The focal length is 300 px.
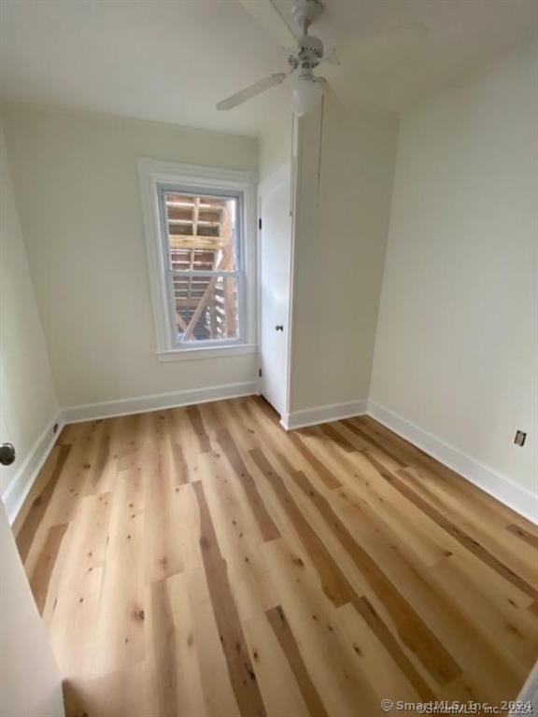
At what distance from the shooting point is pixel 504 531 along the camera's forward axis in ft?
5.46

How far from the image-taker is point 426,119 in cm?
209

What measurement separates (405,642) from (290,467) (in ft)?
3.71

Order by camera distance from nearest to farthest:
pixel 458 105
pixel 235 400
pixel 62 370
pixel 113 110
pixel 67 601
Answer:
pixel 67 601, pixel 458 105, pixel 113 110, pixel 62 370, pixel 235 400

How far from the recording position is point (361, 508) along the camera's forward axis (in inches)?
71.4

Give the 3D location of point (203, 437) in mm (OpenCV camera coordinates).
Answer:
(-562, 674, 2543)

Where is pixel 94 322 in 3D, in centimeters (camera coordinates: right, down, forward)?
(-154, -32, 264)

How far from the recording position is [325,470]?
214 cm

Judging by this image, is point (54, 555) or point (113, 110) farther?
point (113, 110)

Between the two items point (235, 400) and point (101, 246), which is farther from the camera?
point (235, 400)

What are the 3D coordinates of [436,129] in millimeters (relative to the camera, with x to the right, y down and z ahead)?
(1142, -1561, 2027)

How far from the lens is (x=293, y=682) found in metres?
1.04

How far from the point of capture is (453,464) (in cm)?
216

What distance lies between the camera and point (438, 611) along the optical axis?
1268 mm

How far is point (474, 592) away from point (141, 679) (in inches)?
55.6

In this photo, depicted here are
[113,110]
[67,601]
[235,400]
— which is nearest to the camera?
[67,601]

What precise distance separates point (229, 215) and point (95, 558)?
284 centimetres

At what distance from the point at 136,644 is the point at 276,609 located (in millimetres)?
555

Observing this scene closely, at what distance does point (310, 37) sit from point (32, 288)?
2.48 m

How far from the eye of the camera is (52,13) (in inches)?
53.4

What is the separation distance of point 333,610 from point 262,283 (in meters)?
2.50

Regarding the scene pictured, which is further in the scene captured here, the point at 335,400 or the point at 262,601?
the point at 335,400

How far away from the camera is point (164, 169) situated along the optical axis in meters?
2.52
